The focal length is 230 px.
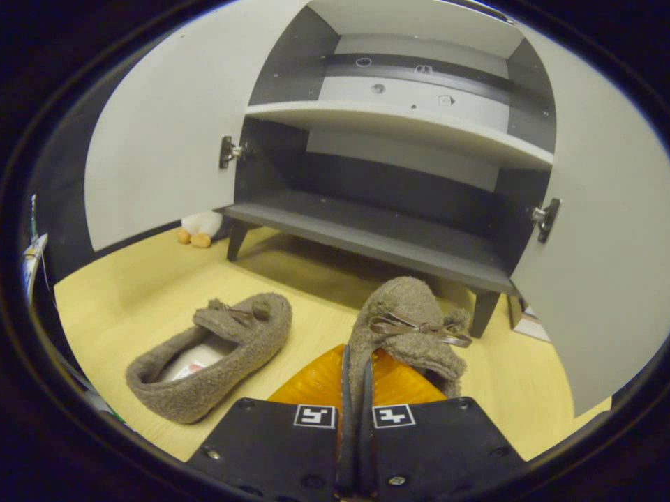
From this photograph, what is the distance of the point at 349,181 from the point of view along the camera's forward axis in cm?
53.1

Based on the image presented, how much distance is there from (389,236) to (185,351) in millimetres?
322

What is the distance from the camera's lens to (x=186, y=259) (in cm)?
39.8

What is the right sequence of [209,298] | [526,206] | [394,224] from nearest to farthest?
[526,206] → [209,298] → [394,224]

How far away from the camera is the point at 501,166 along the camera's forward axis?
0.344 meters

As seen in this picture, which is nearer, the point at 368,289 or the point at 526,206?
the point at 526,206

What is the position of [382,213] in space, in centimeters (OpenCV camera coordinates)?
(9.7, -8.7, 44.4)

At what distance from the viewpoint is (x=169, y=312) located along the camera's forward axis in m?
0.260

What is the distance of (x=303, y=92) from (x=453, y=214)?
0.488m

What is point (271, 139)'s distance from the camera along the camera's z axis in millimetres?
383

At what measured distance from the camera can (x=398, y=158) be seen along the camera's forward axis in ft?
1.524

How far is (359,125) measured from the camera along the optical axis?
0.332m

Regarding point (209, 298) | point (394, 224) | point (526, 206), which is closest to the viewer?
point (526, 206)

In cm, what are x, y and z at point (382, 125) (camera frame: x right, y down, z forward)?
(6.9, -22.7, 29.6)

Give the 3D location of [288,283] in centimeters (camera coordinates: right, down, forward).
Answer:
(-8.2, 6.4, 38.3)

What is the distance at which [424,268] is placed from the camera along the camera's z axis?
26.9 centimetres

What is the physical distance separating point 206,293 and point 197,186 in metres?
0.192

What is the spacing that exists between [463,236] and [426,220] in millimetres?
93

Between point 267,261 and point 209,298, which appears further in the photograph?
point 267,261

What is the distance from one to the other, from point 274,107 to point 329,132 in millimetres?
256

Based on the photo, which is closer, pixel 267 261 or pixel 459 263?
pixel 459 263

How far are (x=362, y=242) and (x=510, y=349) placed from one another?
0.327m

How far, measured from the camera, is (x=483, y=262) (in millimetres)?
286
